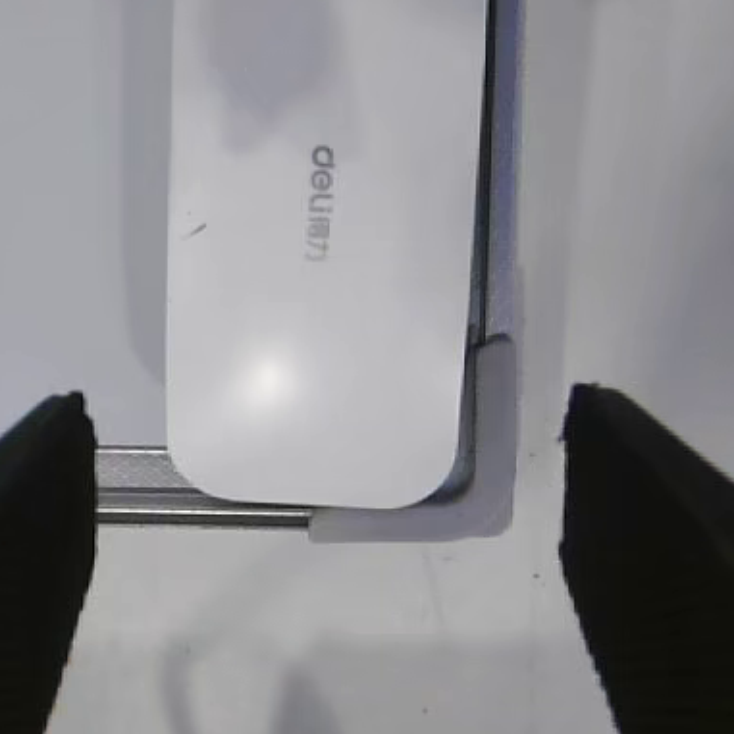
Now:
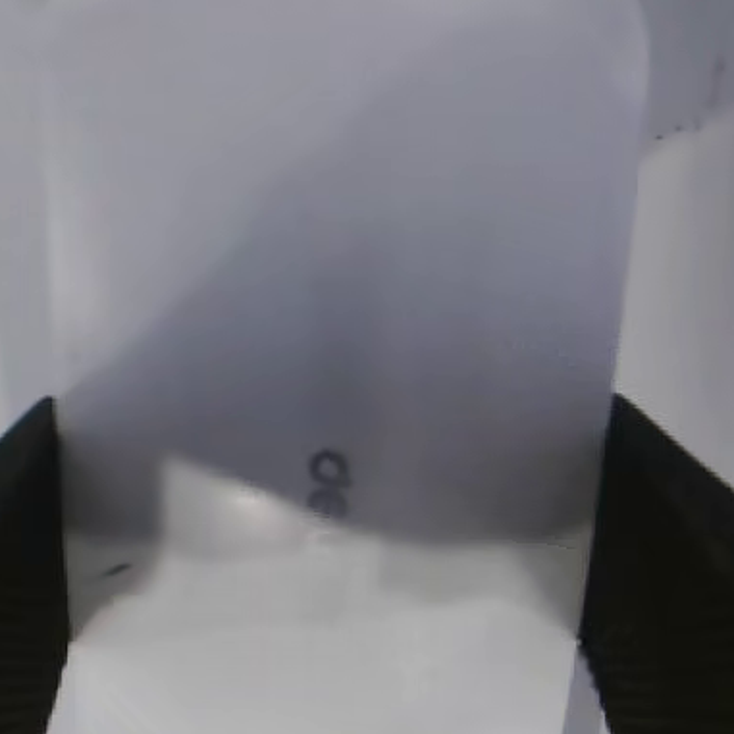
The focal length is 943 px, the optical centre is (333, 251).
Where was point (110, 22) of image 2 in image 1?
out of view
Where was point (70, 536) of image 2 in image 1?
on the gripper
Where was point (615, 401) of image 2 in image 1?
on the gripper
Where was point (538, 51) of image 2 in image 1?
out of view
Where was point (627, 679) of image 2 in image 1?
on the gripper
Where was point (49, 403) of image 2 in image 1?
on the gripper
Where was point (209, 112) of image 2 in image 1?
out of view
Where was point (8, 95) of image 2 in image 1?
out of view
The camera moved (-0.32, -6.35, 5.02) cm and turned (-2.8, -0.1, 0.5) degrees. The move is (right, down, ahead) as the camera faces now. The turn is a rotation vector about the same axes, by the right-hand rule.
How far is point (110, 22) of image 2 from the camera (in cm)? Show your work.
Same point in image 1: out of view, so can't triangulate
Depth by eye ~ 9.2 cm
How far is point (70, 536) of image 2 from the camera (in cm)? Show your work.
Same point in image 1: it moves with the camera, so can't triangulate
Depth by eye ~ 10.6 cm
